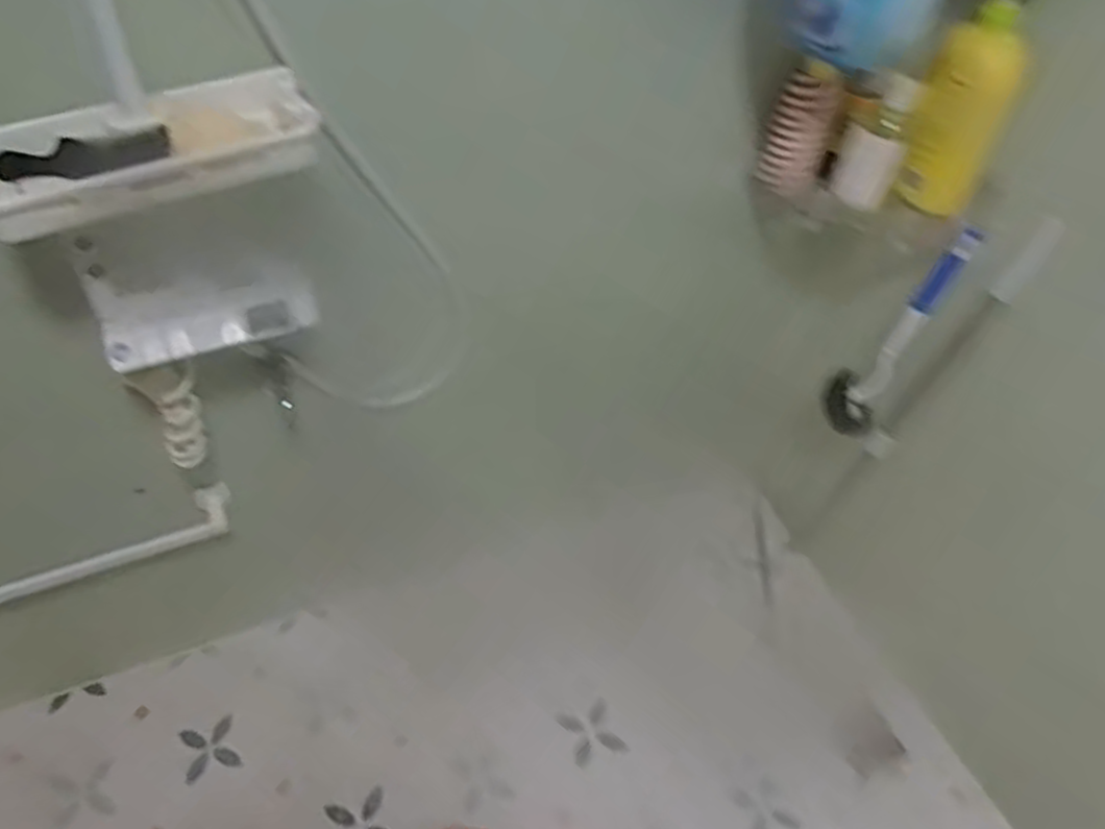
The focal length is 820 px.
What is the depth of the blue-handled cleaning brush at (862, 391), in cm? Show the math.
Edges: (965, 226), (839, 433)
Real size across the view: about 32.8 cm
Size in the image = sqrt((965 - 839)^2 + (433 - 226)^2) = 242 px
Distance from the camera = focal length * real size / size in the image = 820 * 32.8 / 242 = 111.1 cm
